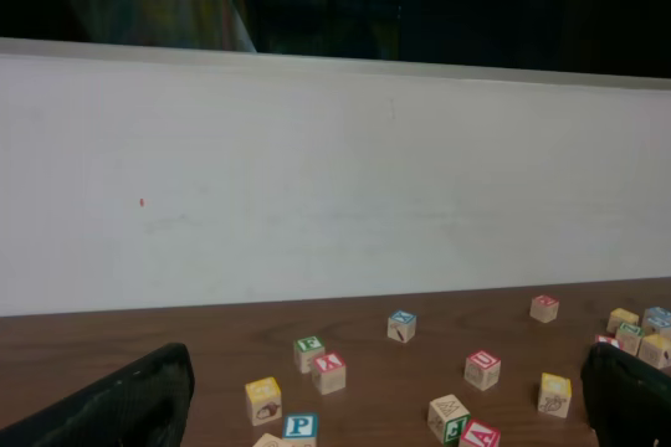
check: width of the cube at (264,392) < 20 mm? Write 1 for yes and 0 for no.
0
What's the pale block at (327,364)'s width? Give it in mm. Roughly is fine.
38 mm
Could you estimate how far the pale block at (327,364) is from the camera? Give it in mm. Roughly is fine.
460 mm
